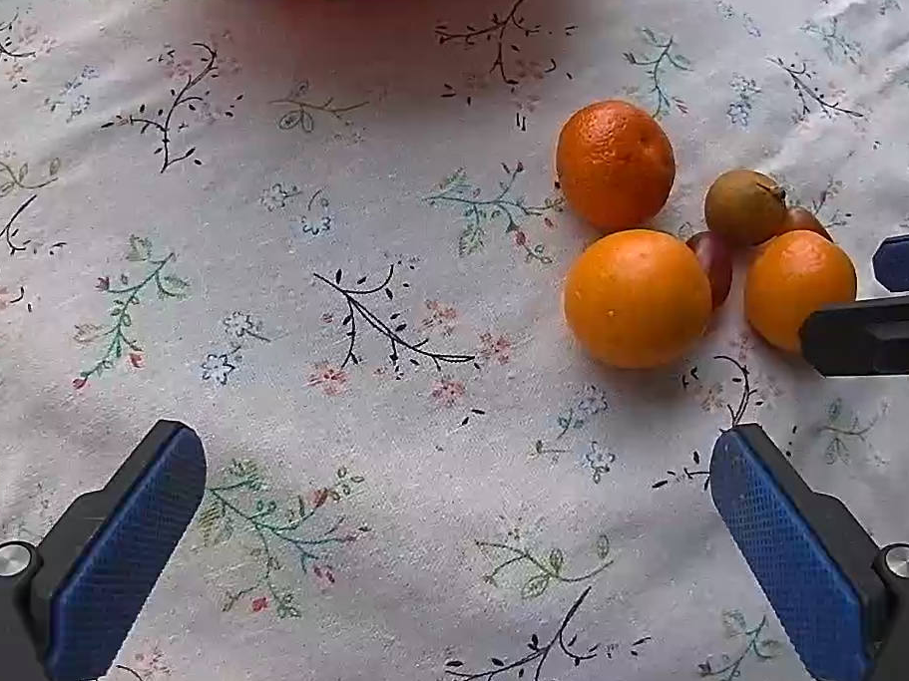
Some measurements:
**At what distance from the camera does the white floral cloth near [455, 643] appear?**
138 mm

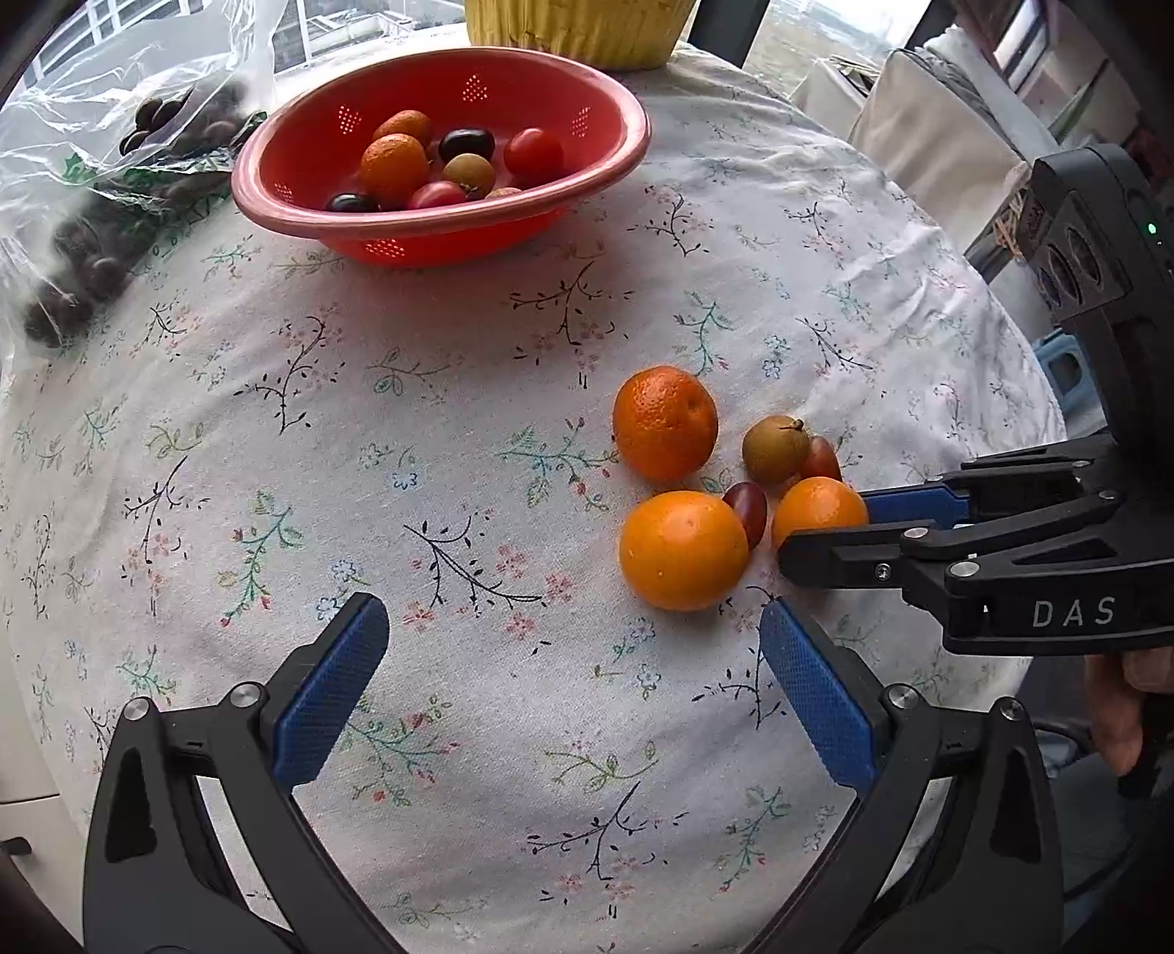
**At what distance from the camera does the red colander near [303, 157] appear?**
164 mm

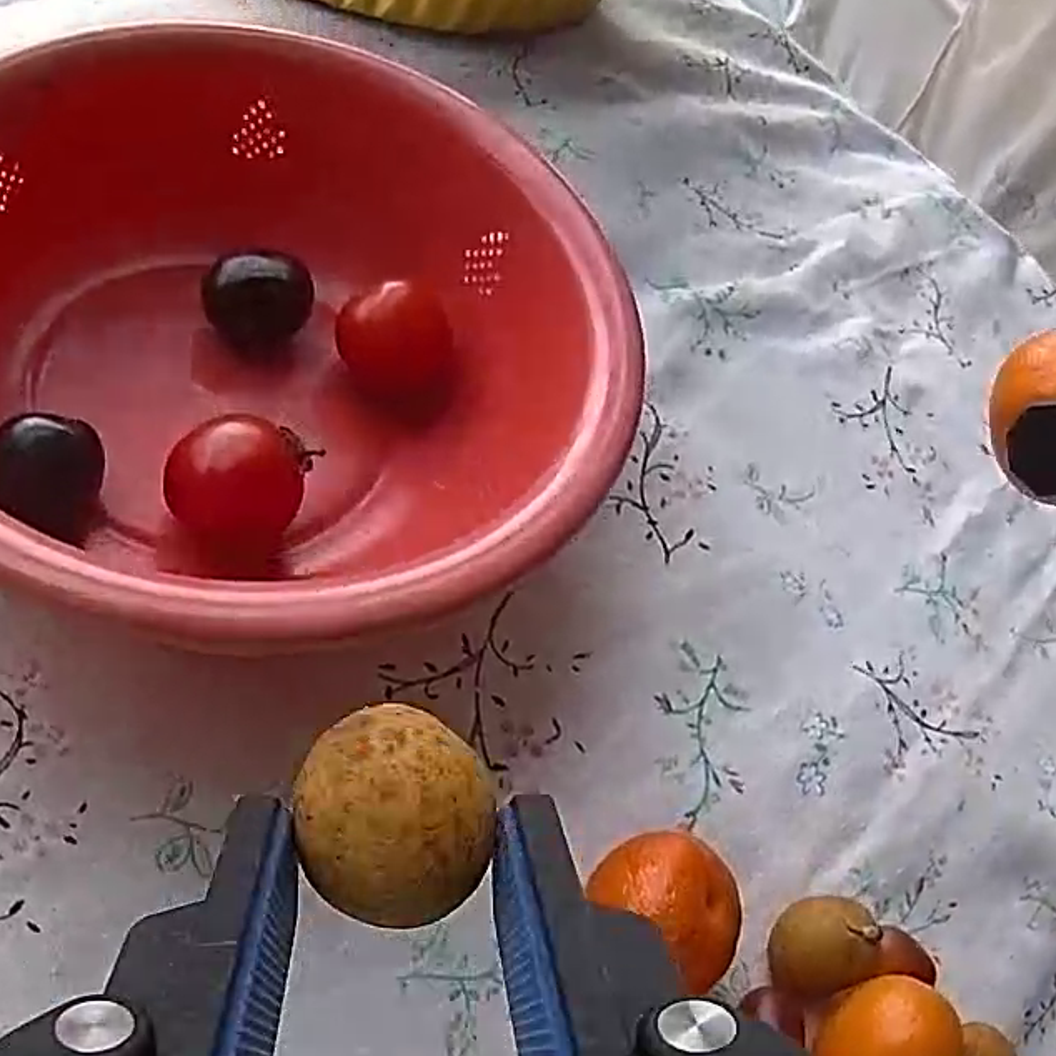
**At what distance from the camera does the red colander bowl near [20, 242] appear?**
262 mm

